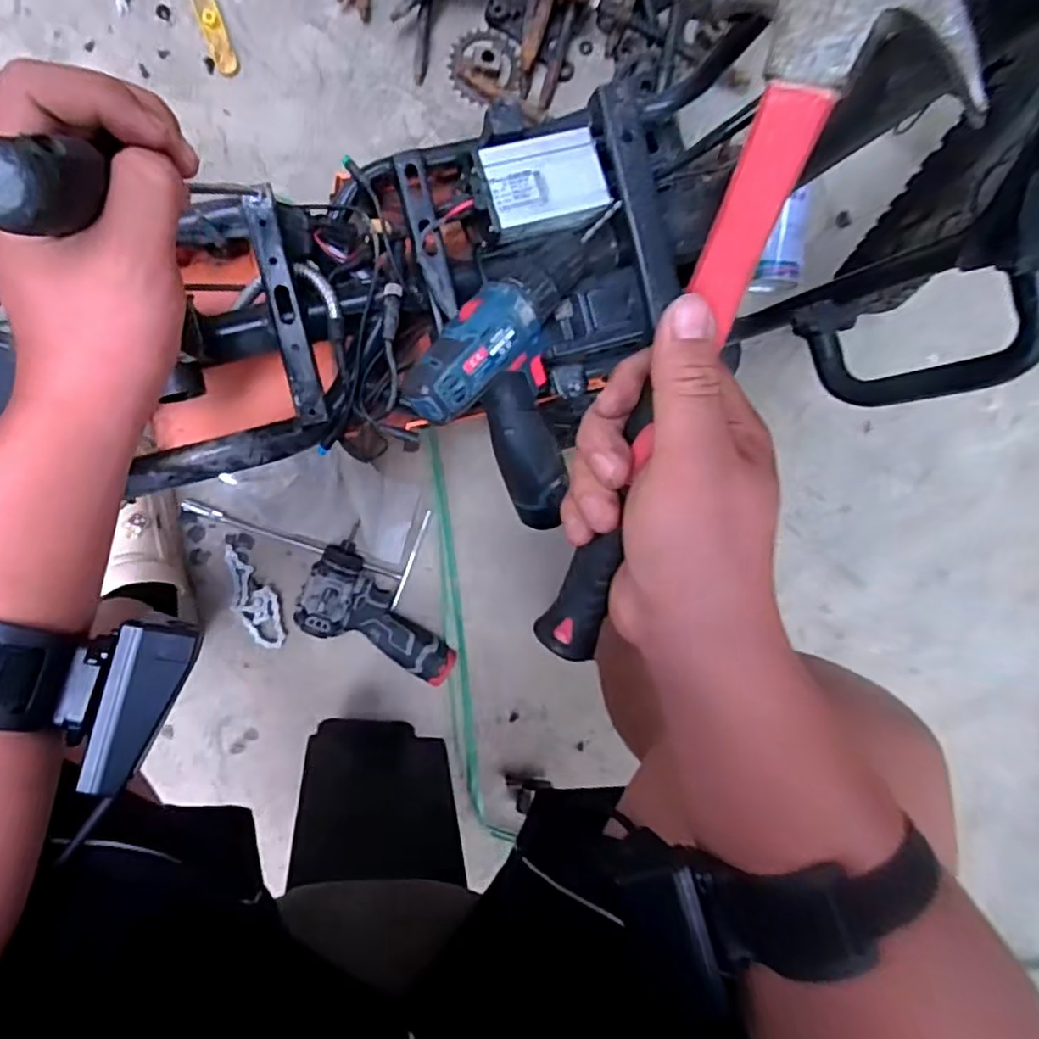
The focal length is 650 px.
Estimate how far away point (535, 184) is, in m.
0.515
